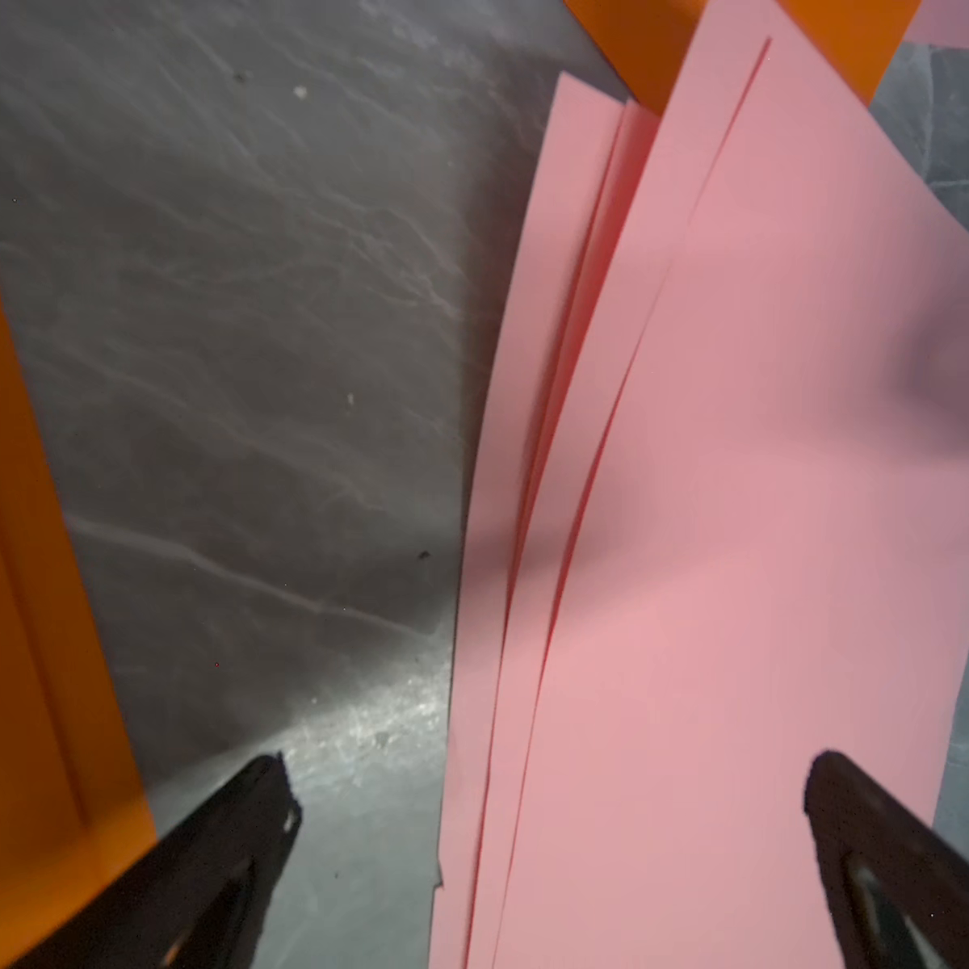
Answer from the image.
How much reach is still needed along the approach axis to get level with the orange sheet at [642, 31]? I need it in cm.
Approximately 10 cm.
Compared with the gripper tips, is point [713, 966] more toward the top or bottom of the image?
Point [713, 966] is closer to the bottom edge than the gripper tips.
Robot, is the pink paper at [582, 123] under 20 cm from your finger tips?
yes
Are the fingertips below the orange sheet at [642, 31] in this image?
Yes.
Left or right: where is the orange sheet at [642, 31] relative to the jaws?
For the orange sheet at [642, 31], it's right.
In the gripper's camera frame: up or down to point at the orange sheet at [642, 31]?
Up, as the camera sees it.
